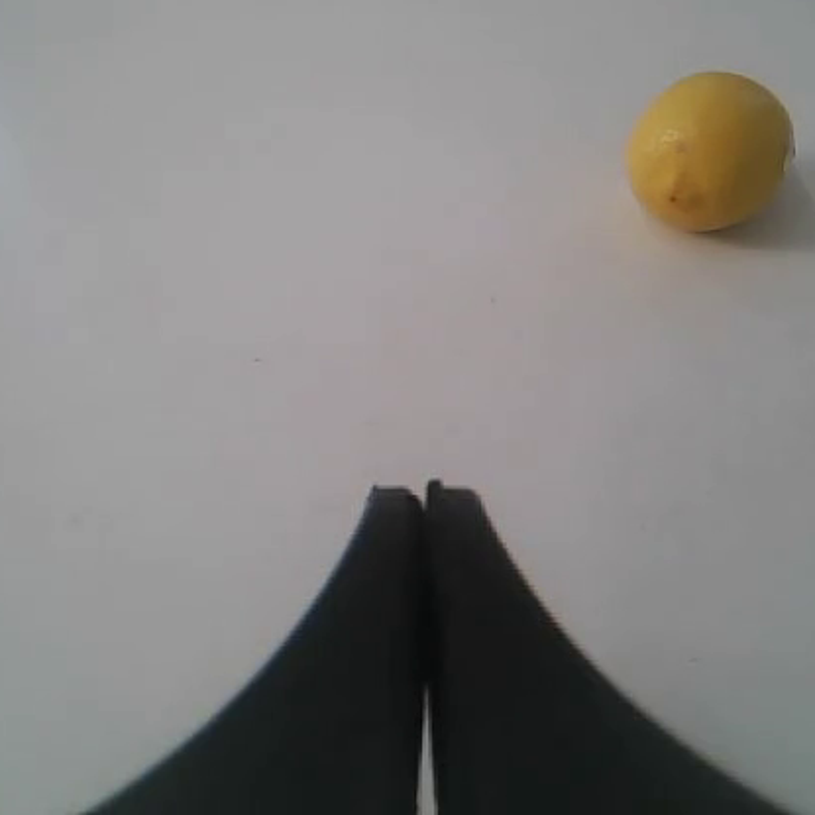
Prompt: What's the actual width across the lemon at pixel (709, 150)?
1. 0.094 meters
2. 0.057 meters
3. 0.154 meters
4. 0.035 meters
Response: 2

